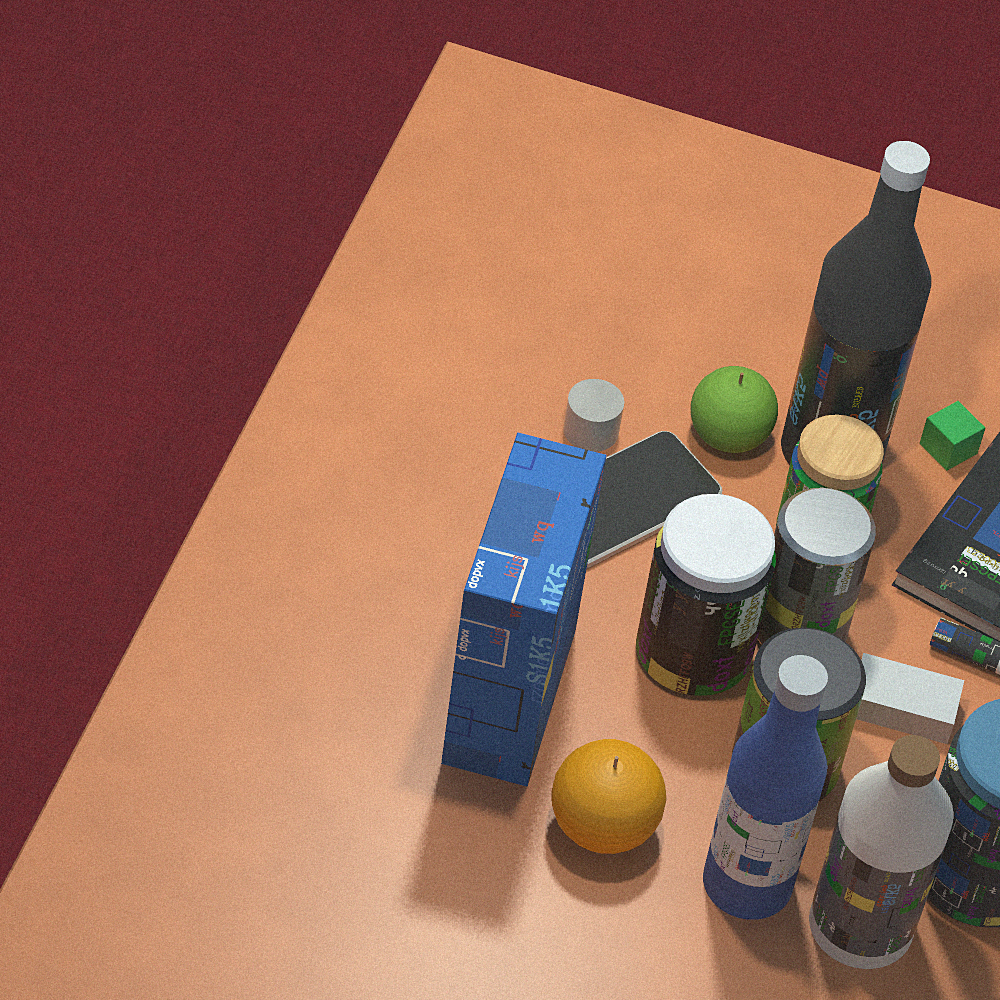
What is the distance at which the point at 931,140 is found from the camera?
378.3 centimetres

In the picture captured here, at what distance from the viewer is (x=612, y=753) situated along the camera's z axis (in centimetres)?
217.9

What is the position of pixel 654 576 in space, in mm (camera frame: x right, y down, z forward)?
(103, 51, 2237)

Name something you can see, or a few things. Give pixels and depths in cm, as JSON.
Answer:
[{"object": "block", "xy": [909, 699], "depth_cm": 228.3}]

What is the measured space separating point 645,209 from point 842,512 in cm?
42.2

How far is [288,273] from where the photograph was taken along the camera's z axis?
357.0 cm

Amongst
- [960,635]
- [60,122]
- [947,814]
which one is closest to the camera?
[947,814]

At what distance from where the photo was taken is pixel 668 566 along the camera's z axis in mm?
2216

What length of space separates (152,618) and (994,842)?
59.4 cm

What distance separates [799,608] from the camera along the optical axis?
227.0cm

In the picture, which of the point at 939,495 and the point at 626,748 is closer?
the point at 626,748

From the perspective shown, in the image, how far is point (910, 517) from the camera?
7.922 ft

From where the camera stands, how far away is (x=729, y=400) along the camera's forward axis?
2396 millimetres

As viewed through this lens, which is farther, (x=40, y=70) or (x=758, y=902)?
(x=40, y=70)

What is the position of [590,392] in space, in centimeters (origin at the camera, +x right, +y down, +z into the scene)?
(6.5, -7.7, 241.8)

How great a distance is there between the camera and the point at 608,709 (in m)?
2.285

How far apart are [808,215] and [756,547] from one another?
46.0 centimetres

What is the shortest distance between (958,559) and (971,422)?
0.390 feet
